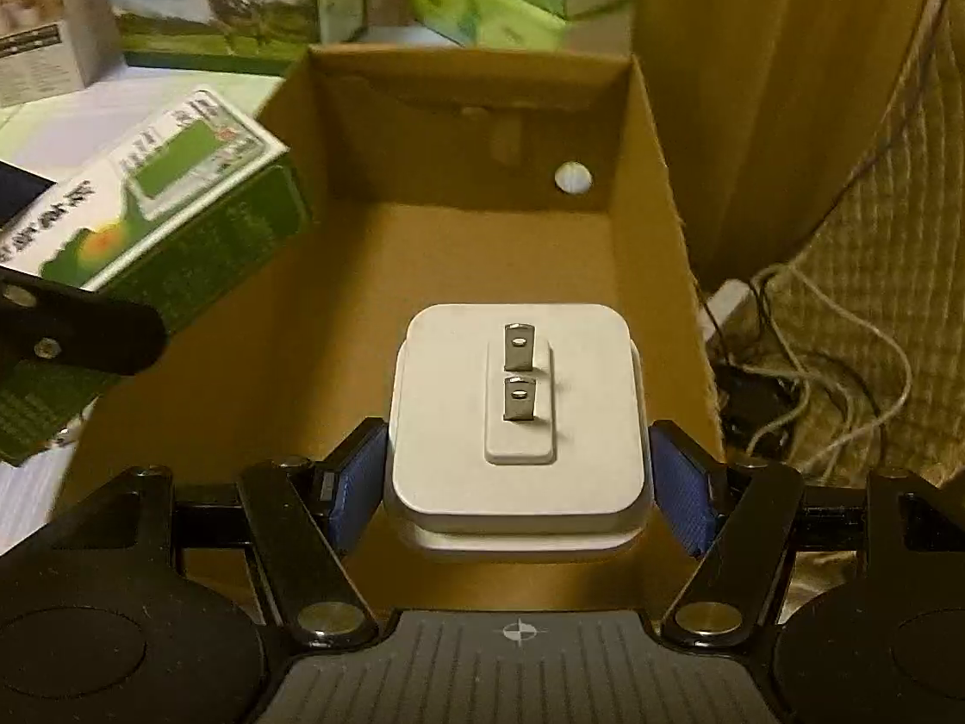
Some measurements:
**Determine the physical width of the white plug at pixel (518, 407).**
5.2cm.

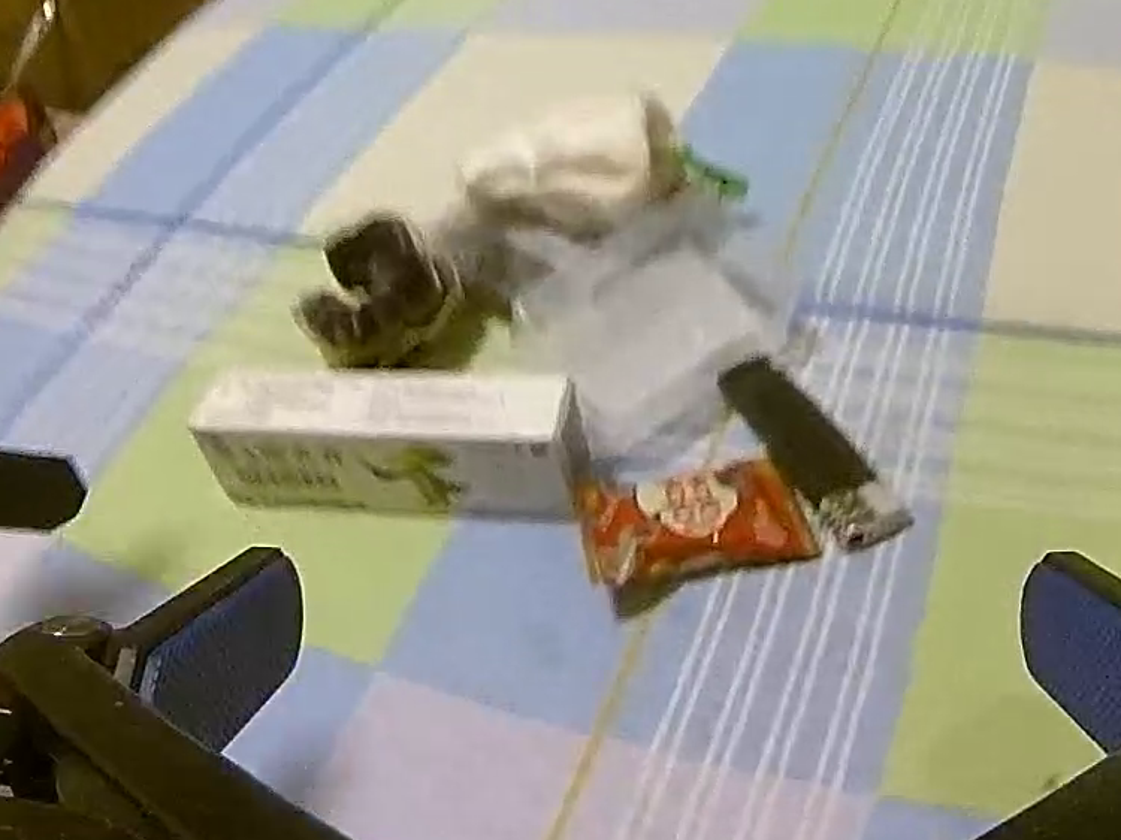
**Determine the physical width of the cardboard box at pixel (393, 443).**
4.6cm.

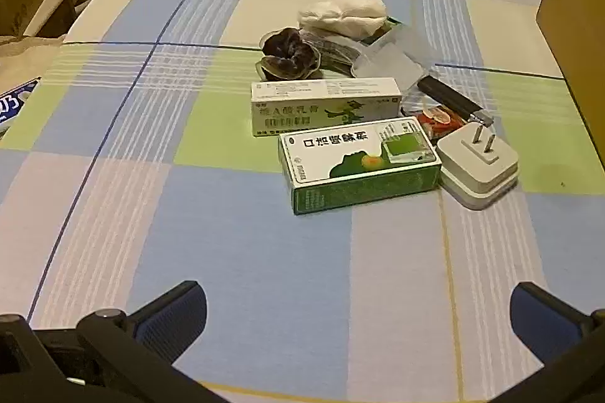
**Determine the physical width of the white-green box at pixel (359, 163).**
6.2cm.

